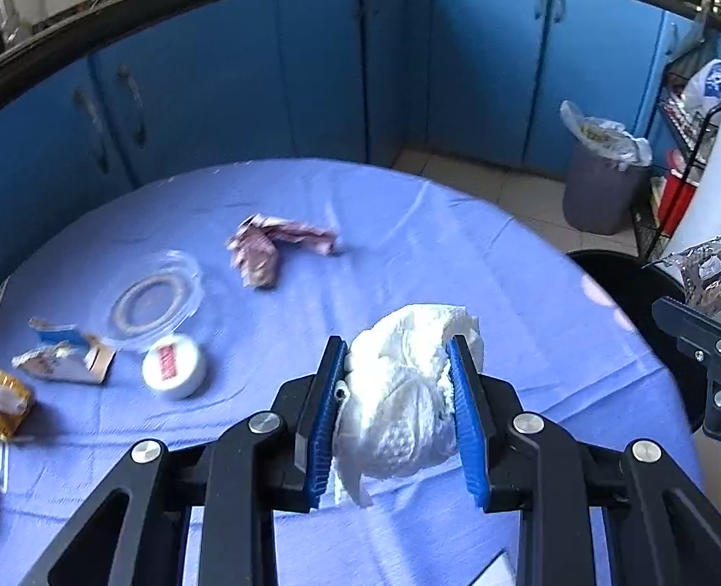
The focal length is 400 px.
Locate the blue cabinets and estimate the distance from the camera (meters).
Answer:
(270,88), 0.638 meters

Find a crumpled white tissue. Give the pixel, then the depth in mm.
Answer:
(405, 403), 97 mm

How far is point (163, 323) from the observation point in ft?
0.79

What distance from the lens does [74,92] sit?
310mm

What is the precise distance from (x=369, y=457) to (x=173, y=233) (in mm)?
279

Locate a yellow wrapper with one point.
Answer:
(7, 406)

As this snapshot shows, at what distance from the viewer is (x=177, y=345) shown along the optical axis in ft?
0.72

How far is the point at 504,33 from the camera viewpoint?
97.6 cm

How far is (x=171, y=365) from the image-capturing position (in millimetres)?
211

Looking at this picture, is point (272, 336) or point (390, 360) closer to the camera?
point (390, 360)

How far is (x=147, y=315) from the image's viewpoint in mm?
248

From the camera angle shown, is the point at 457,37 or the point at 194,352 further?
the point at 457,37

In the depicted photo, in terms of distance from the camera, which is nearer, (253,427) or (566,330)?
(253,427)

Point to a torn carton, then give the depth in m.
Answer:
[65,358], 0.197 m

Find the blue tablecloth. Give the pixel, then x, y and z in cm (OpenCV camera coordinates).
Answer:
(462, 242), at (7.4, -3.6, 27.7)

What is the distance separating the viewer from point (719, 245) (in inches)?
5.47

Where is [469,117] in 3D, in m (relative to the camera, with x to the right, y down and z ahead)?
(0.377, -0.616, 1.258)

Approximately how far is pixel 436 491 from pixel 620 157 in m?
1.11

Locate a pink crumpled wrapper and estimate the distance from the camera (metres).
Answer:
(256,251), 0.260 metres

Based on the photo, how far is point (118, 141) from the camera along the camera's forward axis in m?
0.40

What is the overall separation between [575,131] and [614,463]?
1165 millimetres

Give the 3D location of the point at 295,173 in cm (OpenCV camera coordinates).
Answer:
(-6.0, -10.7, 34.6)

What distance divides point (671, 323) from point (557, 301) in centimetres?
10.1
